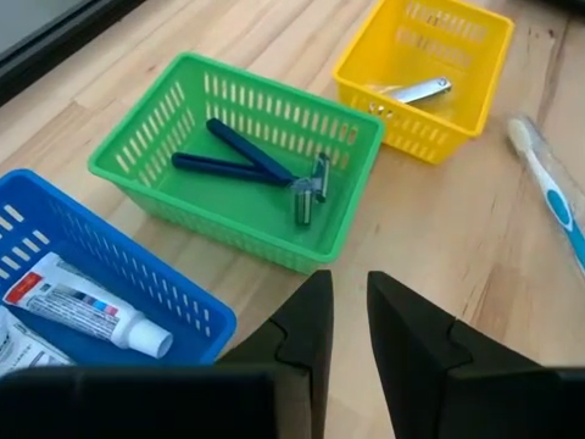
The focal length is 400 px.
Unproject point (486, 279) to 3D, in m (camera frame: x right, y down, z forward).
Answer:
(0.138, 0.043, 0.272)

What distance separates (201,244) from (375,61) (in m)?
0.23

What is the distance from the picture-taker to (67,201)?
0.703 feet

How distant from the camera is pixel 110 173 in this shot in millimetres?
226

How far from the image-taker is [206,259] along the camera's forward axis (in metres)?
0.27

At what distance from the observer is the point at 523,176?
321 mm

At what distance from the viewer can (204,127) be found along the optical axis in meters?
0.31

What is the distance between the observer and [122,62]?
0.35m

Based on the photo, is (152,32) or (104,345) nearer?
(104,345)

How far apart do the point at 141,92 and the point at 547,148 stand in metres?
0.35

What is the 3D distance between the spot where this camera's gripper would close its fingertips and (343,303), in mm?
154

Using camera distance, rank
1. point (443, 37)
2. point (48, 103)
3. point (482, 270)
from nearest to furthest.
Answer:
point (482, 270) < point (48, 103) < point (443, 37)

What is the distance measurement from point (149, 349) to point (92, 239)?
7.0 centimetres

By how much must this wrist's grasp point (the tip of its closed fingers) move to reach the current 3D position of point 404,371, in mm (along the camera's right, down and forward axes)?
(5, 9, -35)

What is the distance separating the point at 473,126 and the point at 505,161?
80mm

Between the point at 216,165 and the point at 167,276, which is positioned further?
the point at 216,165

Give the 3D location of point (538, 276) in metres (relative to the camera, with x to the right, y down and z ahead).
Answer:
(0.180, 0.041, 0.276)

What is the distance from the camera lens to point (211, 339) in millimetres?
235

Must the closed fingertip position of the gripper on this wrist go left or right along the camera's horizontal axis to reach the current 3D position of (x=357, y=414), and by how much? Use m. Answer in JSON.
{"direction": "right", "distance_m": 0.021}

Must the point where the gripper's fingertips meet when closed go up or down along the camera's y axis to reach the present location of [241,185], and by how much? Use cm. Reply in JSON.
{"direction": "up", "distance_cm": 4.5}

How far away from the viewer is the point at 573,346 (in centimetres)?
25.2

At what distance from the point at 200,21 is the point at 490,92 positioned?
0.27 m

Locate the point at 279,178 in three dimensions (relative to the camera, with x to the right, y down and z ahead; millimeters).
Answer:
(-9, -29, 279)

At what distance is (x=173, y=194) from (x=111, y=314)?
0.10 meters

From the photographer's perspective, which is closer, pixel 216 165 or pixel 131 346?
pixel 131 346

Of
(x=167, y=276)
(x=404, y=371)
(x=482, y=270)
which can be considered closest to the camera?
(x=404, y=371)

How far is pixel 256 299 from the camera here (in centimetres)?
25.5
